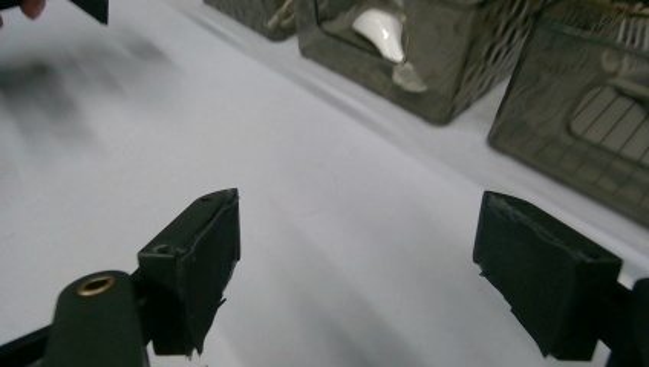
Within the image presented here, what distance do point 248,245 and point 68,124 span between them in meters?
0.19

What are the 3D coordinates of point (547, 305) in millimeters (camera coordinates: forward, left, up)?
(69, -47, -25)

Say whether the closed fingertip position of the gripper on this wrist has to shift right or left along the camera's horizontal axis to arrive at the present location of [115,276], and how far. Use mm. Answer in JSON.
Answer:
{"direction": "left", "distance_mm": 49}

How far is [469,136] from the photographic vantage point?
0.690 feet

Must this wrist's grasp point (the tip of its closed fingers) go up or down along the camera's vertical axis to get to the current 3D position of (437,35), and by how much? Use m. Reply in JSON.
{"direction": "up", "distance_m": 0.087}

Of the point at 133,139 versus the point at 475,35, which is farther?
the point at 133,139

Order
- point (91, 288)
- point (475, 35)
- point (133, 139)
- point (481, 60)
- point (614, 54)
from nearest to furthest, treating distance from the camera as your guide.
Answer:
point (91, 288), point (614, 54), point (475, 35), point (481, 60), point (133, 139)

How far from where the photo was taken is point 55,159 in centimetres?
22.3

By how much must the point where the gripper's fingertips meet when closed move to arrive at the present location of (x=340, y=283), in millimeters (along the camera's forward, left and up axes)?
(40, 1, -39)

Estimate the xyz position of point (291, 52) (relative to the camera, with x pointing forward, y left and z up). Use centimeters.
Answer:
(29.5, 2.9, 11.6)

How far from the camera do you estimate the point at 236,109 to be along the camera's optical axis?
0.24 metres

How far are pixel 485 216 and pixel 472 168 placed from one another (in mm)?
111

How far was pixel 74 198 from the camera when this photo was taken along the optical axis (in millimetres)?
199

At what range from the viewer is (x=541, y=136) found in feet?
0.57

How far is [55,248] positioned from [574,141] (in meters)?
0.27

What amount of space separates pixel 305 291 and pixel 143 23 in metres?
0.36

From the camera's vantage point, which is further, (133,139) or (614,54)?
(133,139)

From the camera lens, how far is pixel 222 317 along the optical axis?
14.6 cm

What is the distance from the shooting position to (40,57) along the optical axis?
1.060 ft

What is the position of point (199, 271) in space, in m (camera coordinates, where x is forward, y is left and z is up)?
(0.069, 0.026, -0.018)

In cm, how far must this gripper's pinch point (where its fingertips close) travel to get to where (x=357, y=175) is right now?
8.4

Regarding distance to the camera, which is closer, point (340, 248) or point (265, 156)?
point (340, 248)

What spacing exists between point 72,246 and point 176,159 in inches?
2.90

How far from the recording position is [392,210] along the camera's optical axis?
177 mm

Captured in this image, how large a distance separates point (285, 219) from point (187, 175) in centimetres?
7.3

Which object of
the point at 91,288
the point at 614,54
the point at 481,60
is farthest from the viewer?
the point at 481,60

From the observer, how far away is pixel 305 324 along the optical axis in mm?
142
